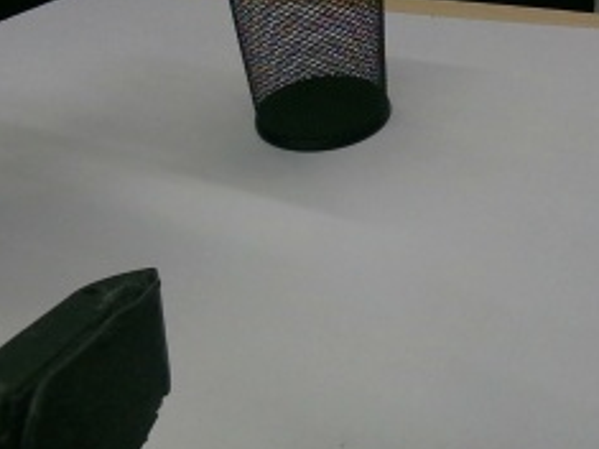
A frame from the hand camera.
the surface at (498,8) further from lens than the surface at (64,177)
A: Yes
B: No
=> A
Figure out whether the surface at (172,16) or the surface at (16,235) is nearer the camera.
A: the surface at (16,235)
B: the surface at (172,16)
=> A
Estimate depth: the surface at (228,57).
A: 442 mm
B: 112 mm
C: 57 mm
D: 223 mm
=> A
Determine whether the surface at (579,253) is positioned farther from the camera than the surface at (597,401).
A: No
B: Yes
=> B
